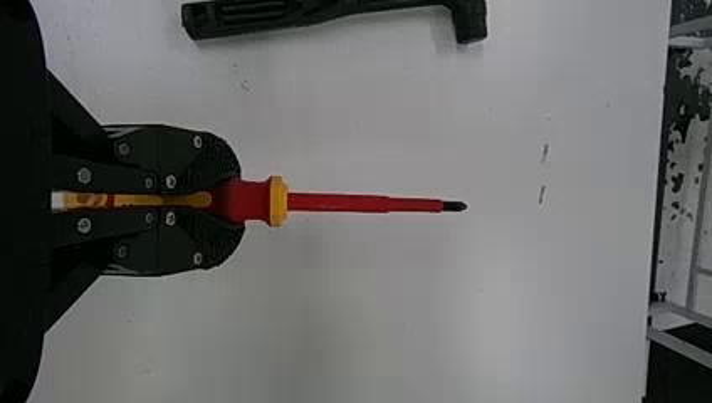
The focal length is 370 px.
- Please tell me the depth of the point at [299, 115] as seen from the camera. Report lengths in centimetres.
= 25.4
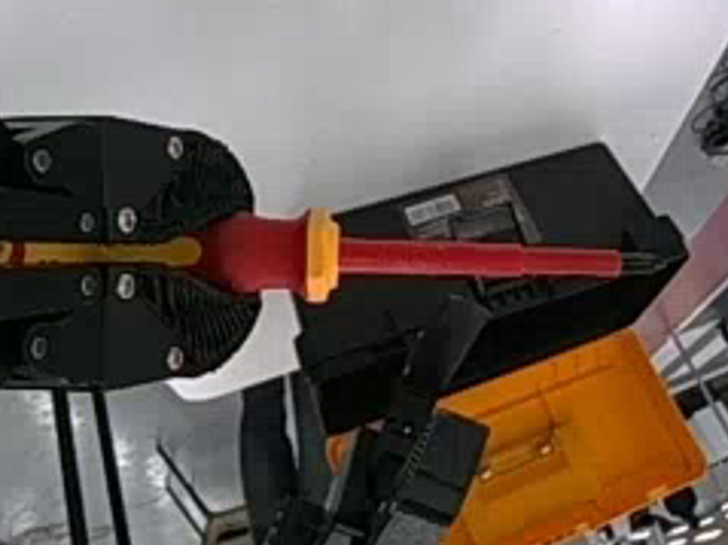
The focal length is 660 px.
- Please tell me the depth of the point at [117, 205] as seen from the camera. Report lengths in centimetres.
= 14.8
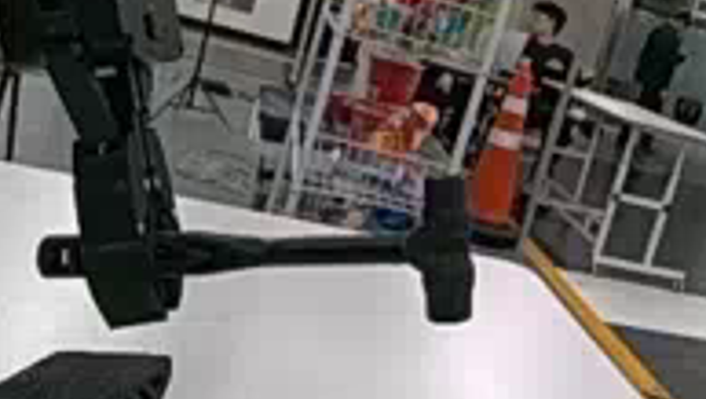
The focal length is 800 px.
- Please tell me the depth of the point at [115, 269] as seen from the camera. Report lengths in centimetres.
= 37.6
